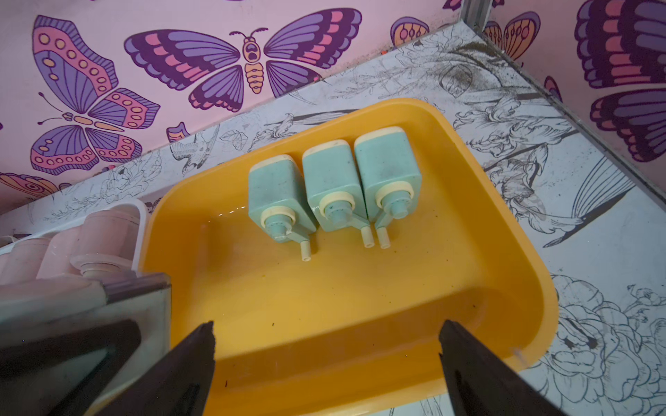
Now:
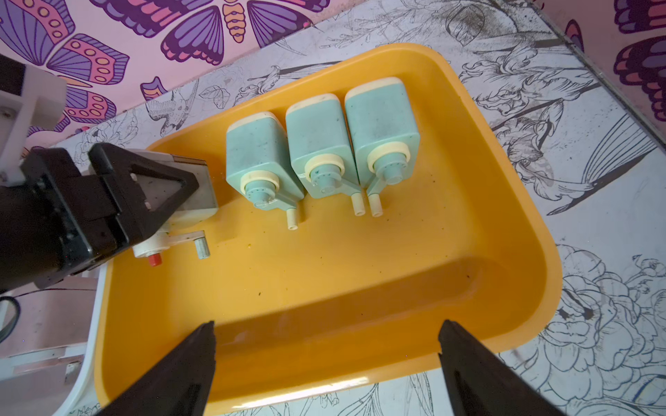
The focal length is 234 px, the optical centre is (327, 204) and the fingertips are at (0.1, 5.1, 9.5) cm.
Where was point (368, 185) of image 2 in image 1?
[376, 219]
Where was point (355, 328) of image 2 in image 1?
[366, 359]
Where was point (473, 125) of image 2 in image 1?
[468, 167]
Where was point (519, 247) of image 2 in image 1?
[518, 276]
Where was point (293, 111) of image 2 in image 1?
[309, 154]
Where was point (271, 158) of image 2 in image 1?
[290, 195]
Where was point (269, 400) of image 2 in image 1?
out of view
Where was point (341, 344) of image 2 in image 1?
[352, 375]
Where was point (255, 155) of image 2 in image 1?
[276, 192]
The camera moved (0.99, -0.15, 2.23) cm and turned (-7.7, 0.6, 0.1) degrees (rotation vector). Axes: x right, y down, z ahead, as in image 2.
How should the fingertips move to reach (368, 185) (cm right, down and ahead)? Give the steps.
Same point in image 1: (376, 219)
Lens distortion: small
Corrected for the turn = (376, 219) rotated by (7.7, -0.6, -0.1) degrees = (373, 187)
Shift in x = 373 − 368 = 5 px, too small to triangulate
Depth by eye ≈ 23.7 cm
Right of the camera = (x − centre x) × depth ÷ focal length = (368 − 327) × 23.7 ÷ 234 = 4.2 cm
Down from the camera = (y − centre y) × depth ÷ focal length = (185 − 204) × 23.7 ÷ 234 = -1.9 cm
Offset = (right, down, depth) − fingertips = (4.2, -1.9, 23.7) − (0.1, 5.1, 9.5) = (4.1, -7.0, 14.2) cm
If I closed now, would that point be between the fingertips? no
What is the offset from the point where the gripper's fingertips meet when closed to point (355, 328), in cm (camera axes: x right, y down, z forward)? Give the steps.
Same point in image 1: (366, 359)
Lens distortion: small, but non-square pixels can throw off triangulation
Depth by eye ≈ 21.5 cm
Right of the camera ≈ 2.6 cm
Down from the camera ≈ 10.7 cm
Offset = (right, down, depth) − fingertips = (2.6, 10.7, 21.5) − (0.1, 5.1, 9.5) = (2.5, 5.6, 12.0) cm
If I closed now, would that point be between the fingertips? no
